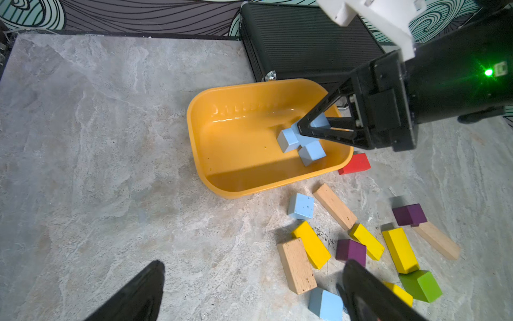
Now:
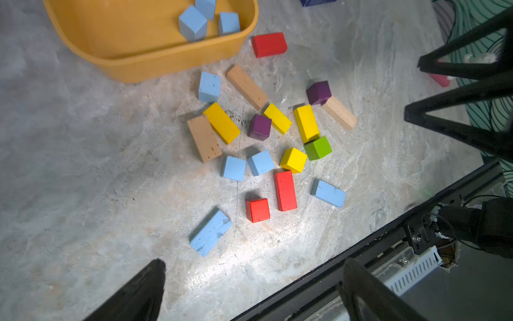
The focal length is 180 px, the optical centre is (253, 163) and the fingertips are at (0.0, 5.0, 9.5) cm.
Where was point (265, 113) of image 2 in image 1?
[356, 235]
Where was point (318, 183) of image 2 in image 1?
out of view
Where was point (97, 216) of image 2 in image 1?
out of view
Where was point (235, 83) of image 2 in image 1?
[323, 201]
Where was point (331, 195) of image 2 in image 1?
out of view
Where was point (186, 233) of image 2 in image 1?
out of view
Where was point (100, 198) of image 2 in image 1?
out of view
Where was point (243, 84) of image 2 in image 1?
[331, 202]
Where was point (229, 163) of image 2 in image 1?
[325, 302]
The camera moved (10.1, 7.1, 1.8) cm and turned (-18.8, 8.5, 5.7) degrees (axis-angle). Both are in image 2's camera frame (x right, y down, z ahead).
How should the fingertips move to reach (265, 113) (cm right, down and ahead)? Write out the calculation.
Same point in image 1: (356, 235)
Lens distortion: small
Without the rotation = (356, 235) rotated by (18.8, -8.5, -5.7) degrees = (321, 162)
Parallax in x = 321 - 265 = 56 px
Pixels from centre = 321 - 253 = 68 px
Depth = (focal length * move right - pixels from centre * move ahead) / parallax = (180 * 10.1 - 68 * 1.8) / 56 = (1818 - 122.4) / 56 = 1695.6 / 56 = 30.3 cm
Right of the camera ~ 2.1 cm
Down from the camera ~ -7.8 cm
Offset = (right, down, depth) - fingertips = (2.1, -7.8, 30.3) - (0.0, 5.0, 9.5) = (2.1, -12.8, 20.8) cm
Between the fingers? no
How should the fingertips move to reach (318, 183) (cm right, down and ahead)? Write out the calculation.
Same point in image 1: out of view, so can't triangulate
Estimated depth ~ 32.0 cm
Right of the camera ~ 11.6 cm
Down from the camera ~ 3.3 cm
Offset = (right, down, depth) - fingertips = (11.6, 3.3, 32.0) - (0.0, 5.0, 9.5) = (11.6, -1.7, 22.5) cm
Between the fingers? no
